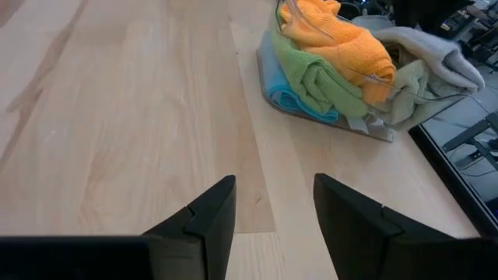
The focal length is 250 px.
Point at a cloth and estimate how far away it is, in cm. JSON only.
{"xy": [325, 92], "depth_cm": 28.5}
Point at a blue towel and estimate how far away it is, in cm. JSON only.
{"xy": [284, 98], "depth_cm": 29.8}
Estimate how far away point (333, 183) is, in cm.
9.4
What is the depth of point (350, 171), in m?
0.296
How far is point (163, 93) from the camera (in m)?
0.250
